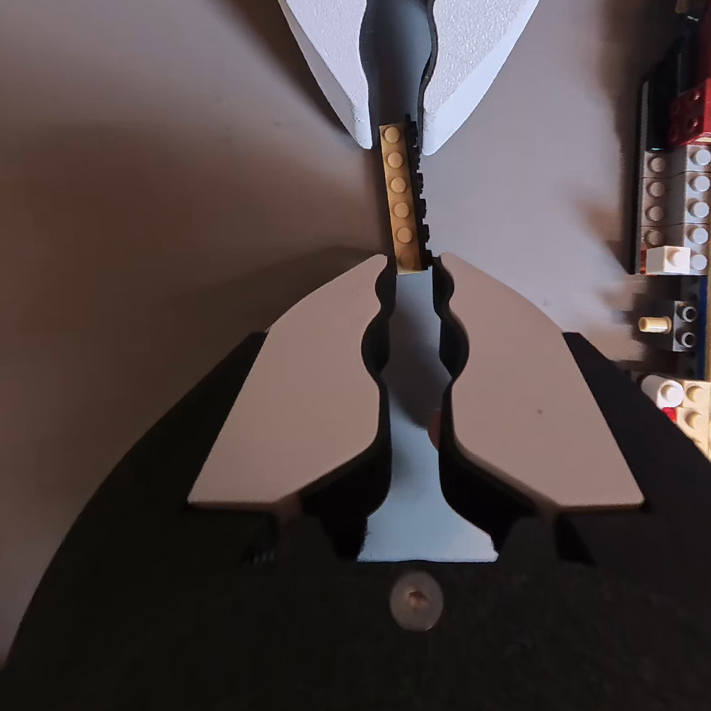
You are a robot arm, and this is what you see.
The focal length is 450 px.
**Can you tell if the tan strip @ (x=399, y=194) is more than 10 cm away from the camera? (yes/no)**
Yes

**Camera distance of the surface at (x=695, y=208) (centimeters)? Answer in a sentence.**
The surface at (x=695, y=208) sits 11.7 cm from the camera.

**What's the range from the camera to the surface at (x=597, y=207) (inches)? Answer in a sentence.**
The surface at (x=597, y=207) is at a depth of 5.4 in.

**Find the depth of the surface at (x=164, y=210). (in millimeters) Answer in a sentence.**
From the viewpoint of this photo, the surface at (x=164, y=210) is 153 mm away.

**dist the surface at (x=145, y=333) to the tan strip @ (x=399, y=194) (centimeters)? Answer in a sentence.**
In the real scene, the surface at (x=145, y=333) and the tan strip @ (x=399, y=194) are separated by 9.6 cm, point to point.

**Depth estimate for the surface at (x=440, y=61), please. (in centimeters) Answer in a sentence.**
In camera coordinates, the surface at (x=440, y=61) has a depth of 10.2 cm.

